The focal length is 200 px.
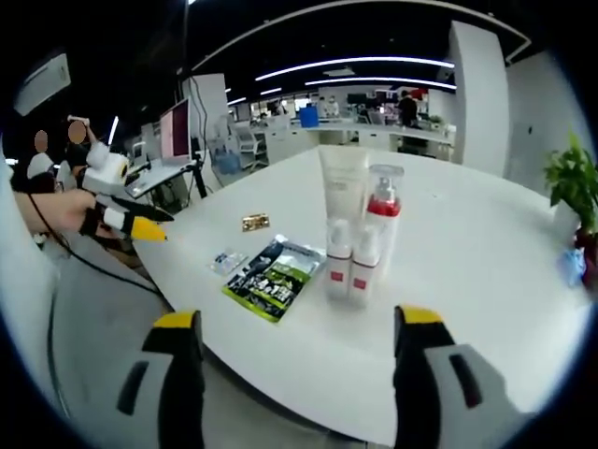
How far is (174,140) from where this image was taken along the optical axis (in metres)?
0.626

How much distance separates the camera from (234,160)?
3386 millimetres

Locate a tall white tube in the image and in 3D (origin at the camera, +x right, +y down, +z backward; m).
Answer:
[343,187], at (0.053, -0.041, -0.218)

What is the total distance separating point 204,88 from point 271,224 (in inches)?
191.23

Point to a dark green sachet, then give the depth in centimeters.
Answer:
(273,280), 28.9 centimeters

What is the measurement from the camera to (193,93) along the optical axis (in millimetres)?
3276

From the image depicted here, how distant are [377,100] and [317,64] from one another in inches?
70.75

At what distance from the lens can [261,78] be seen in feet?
13.971

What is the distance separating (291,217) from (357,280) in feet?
0.904

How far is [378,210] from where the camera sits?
20.1 centimetres

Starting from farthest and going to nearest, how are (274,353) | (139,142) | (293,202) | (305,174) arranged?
(139,142) → (305,174) → (293,202) → (274,353)

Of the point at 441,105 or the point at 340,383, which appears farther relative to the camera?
the point at 441,105

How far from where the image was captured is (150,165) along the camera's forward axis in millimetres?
1115

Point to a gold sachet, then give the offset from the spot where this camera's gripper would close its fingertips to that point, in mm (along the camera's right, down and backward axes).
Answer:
(255, 223), offset (-110, -56, -327)

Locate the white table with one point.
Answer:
[467, 234]

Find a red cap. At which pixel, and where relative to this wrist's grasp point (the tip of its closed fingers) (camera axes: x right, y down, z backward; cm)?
(383, 210), offset (8.2, -6.9, -7.0)

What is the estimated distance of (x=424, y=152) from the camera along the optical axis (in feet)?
8.198

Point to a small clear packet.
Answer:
(227, 261)

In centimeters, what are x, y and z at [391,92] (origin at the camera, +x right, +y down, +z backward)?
(226.4, -316.8, -355.7)

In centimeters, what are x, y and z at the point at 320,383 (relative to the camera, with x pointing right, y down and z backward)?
(2.4, 16.8, -15.3)

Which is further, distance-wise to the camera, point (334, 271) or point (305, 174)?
point (305, 174)

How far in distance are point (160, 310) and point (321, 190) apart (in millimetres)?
511

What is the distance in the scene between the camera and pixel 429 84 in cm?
349.9
